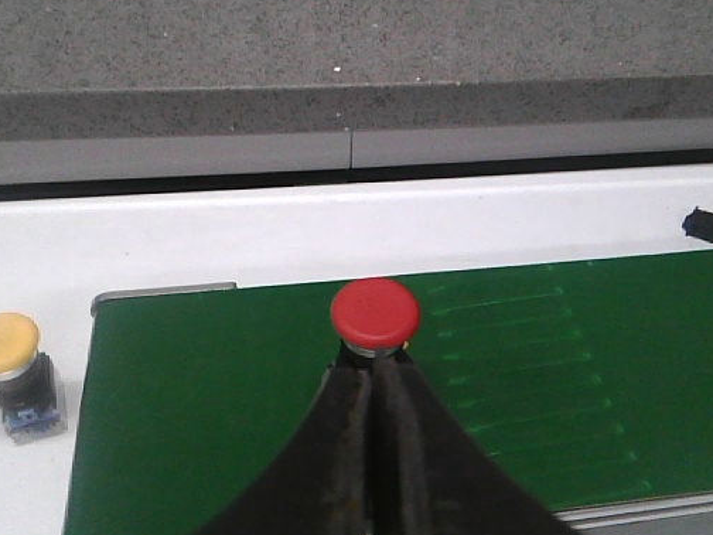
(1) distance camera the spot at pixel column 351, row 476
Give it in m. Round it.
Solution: Roughly 0.08 metres.
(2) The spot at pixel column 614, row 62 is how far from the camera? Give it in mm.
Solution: Roughly 515 millimetres.
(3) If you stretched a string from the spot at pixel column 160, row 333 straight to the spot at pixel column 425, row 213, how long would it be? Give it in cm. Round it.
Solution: Roughly 24 centimetres.
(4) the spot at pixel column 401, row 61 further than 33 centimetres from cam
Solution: Yes.
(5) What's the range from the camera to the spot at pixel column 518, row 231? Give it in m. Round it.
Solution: Roughly 0.53 metres.
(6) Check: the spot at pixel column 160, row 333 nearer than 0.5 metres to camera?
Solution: Yes.
